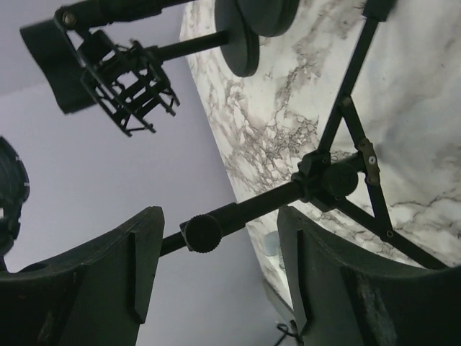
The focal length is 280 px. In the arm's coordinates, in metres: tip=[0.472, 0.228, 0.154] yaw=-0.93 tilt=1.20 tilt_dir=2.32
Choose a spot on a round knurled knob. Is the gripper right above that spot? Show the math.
Round knurled knob: pixel (202, 232)
Where the gripper would land: (420, 139)
Offset right in the picture ≈ -0.001 m
Offset up in the picture ≈ -0.019 m
Picture right, in the arm's axes = (cos(yaw), sin(yaw)) = (cos(-0.93), sin(-0.93)) = (0.598, -0.802)
Picture up, in the arm's axes = (-sin(yaw), cos(yaw)) = (0.802, 0.598)
Move = offset right · picture right + offset up · picture up = -0.001 · (0.598, -0.802) + (-0.019) · (0.802, 0.598) = (-0.016, -0.011) m
Goal = tip + move = (0.472, 0.228) + (-0.016, -0.011) = (0.456, 0.217) m
Length of the move = √((-0.016)² + (-0.011)²) = 0.019 m
Lined up (within 0.02 m)? 0.019 < 0.02, so yes
